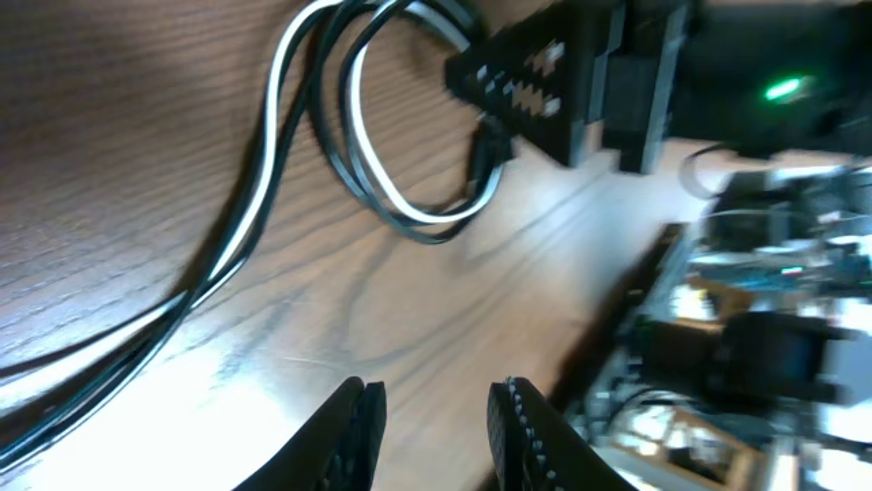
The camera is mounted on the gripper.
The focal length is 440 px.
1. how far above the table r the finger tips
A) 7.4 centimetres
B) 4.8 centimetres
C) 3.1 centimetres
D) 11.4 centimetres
D)
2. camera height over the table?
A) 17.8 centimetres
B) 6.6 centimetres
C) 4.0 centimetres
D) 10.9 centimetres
A)
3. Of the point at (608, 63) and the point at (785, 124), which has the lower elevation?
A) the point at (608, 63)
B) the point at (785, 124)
A)
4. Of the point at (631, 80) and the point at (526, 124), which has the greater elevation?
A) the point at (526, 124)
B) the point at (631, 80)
B)
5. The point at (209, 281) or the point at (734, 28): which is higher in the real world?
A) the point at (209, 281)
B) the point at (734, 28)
B)
